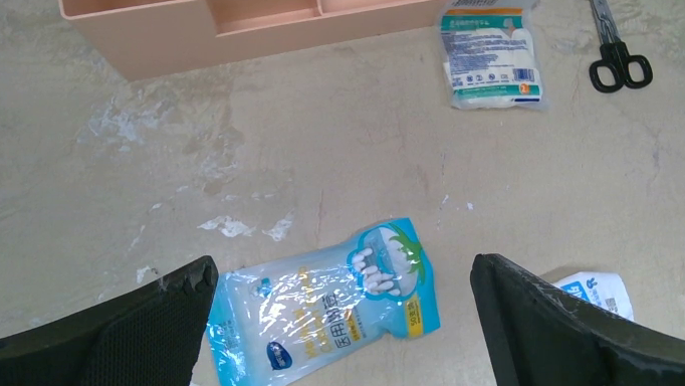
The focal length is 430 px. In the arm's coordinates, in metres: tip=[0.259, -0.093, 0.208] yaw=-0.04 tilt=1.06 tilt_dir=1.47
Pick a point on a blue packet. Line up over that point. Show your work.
Blue packet: at (307, 306)
Going straight down, the gripper lands at: (334, 280)
Gap right in the picture ≈ -0.019 m
Gap up in the picture ≈ -0.018 m
Picture right, in the arm's axes = (cos(yaw), sin(yaw)) = (cos(-0.04), sin(-0.04)) = (0.999, -0.040)
Picture up, in the arm's axes = (-sin(yaw), cos(yaw)) = (0.040, 0.999)
Move = gap right × picture right + gap up × picture up = -0.019 × (0.999, -0.040) + (-0.018) × (0.040, 0.999) = (-0.020, -0.017) m
Target = tip + move = (0.259, -0.093) + (-0.020, -0.017) = (0.239, -0.110) m
Length of the move = √((-0.020)² + (-0.017)²) = 0.026 m
Lined up already (within 0.02 m)? 0.026 ≥ 0.02, so no
